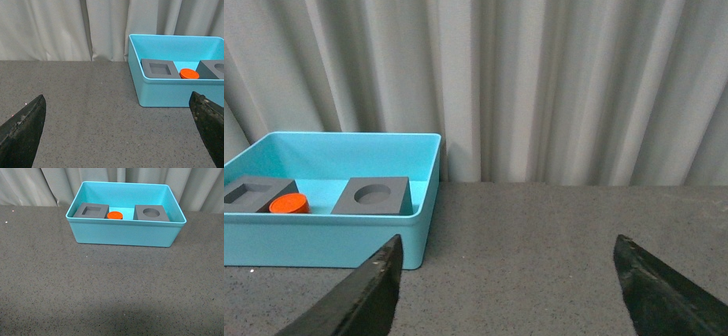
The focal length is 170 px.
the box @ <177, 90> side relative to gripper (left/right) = Right
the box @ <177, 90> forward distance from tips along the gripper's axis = 0.243 m
